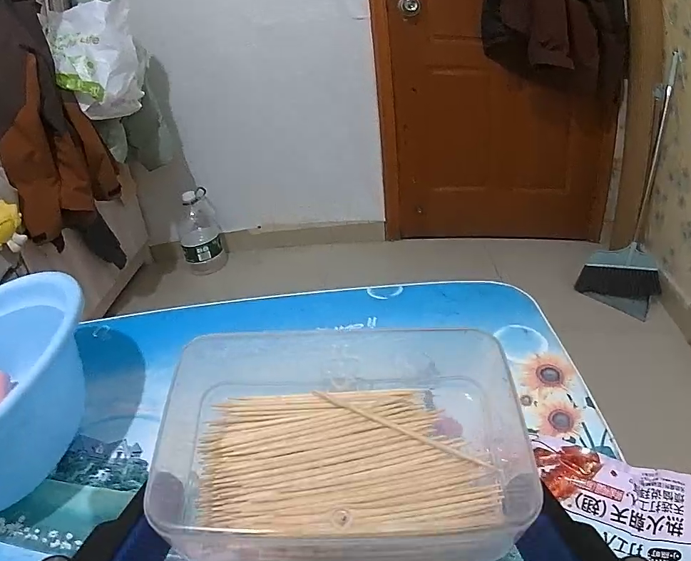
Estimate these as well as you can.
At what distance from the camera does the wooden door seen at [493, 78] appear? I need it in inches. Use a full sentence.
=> The camera is separated from the wooden door seen at [493, 78] by 53.3 inches.
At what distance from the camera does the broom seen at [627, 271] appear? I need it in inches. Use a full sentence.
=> The camera is separated from the broom seen at [627, 271] by 48.2 inches.
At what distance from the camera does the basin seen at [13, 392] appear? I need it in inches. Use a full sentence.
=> The camera is separated from the basin seen at [13, 392] by 7.8 inches.
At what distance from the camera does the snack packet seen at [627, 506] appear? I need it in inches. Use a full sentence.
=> The camera is separated from the snack packet seen at [627, 506] by 7.7 inches.
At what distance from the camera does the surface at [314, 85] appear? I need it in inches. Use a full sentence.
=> The camera is separated from the surface at [314, 85] by 56.4 inches.
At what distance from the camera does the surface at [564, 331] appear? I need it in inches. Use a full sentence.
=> The camera is separated from the surface at [564, 331] by 47.0 inches.
